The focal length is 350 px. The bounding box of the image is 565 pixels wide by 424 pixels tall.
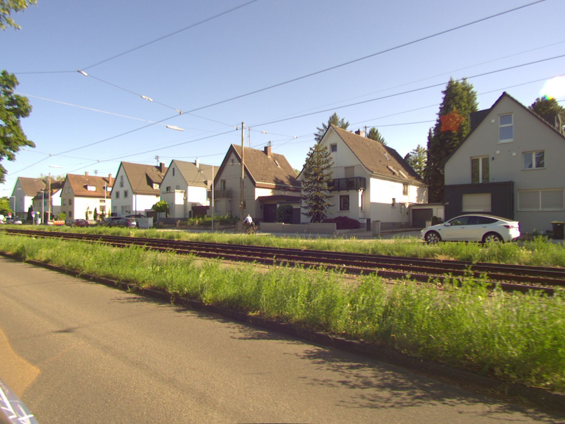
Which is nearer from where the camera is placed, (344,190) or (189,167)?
(344,190)

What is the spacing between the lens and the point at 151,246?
930 inches

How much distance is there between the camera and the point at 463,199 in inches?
1033

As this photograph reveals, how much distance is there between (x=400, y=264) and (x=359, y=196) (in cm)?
2039

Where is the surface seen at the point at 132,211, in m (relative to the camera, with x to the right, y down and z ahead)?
(-26.79, -0.17, 62.41)

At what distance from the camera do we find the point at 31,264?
1194 centimetres

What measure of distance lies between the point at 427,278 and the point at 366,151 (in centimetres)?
3042

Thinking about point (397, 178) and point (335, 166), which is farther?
point (397, 178)

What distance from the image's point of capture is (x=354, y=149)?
118ft

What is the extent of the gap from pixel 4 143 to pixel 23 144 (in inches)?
50.0

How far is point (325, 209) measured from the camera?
32.2m

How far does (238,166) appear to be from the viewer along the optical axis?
43.9 meters

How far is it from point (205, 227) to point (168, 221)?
14325 millimetres

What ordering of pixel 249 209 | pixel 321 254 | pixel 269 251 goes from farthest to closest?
pixel 249 209 → pixel 269 251 → pixel 321 254

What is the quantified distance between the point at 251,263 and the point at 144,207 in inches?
2261

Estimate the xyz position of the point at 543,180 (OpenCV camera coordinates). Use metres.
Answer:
(17.69, -2.10, 24.17)

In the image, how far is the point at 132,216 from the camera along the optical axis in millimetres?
62369

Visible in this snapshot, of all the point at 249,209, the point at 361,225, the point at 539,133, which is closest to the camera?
the point at 539,133

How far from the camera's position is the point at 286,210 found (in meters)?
34.5

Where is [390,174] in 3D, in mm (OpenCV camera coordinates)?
(11253, -3803, 37053)

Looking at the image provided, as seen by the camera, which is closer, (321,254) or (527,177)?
(321,254)

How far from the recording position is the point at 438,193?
44.9 metres

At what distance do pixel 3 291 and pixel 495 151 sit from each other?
29073mm
